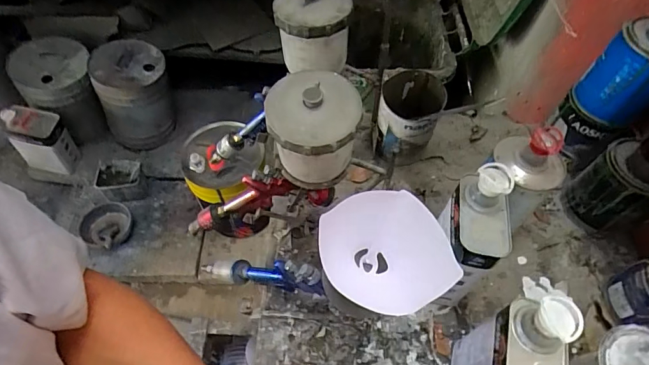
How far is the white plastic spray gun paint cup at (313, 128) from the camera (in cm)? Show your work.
Edges: (314, 71), (314, 185)
True size ≈ 12.9 cm
Size in pixels = 185 - 71 = 114 px
Focal length ≈ 420 px
Distance = focal length × true size / size in pixels = 420 × 12.9 / 114 = 47.5 cm
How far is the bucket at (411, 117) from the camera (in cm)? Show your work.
Edges: (410, 69), (410, 163)
True size ≈ 16.5 cm
Size in pixels = 163 - 69 = 94 px
Distance = focal length × true size / size in pixels = 420 × 16.5 / 94 = 73.7 cm
